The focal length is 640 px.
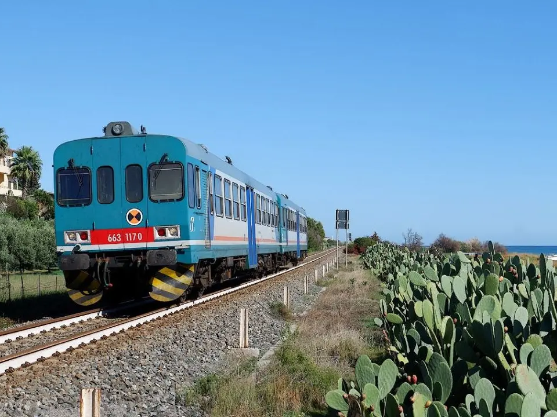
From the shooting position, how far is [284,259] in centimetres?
2944

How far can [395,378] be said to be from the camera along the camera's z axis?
4.01 metres

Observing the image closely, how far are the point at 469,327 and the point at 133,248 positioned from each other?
8.68 m

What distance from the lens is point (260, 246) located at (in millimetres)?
20245

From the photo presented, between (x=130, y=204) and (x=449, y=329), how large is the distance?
28.2ft

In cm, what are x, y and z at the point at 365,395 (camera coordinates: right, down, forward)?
(50, 108, 369)

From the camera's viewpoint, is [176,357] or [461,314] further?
[176,357]

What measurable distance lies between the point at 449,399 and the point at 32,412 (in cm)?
361

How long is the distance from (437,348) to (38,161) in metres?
51.3

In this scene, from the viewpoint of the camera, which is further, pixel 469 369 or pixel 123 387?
pixel 123 387

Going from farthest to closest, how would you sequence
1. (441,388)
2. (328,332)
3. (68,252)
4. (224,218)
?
(224,218) → (68,252) → (328,332) → (441,388)

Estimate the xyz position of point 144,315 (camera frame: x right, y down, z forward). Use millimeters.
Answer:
(-2362, 1894, 11293)

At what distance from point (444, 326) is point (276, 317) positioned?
27.8ft

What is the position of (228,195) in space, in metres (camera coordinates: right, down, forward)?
(-1.20, -0.32, 15.51)

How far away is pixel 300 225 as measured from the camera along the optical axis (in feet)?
115

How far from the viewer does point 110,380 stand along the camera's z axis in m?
6.87

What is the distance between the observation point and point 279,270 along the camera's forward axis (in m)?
29.9

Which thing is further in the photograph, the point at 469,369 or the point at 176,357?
the point at 176,357

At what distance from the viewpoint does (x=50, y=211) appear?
5551cm

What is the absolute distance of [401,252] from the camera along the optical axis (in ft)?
68.4

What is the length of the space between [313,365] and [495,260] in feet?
10.2

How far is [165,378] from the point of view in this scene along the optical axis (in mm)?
7222

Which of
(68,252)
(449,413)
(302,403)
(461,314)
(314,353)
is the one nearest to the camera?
(449,413)
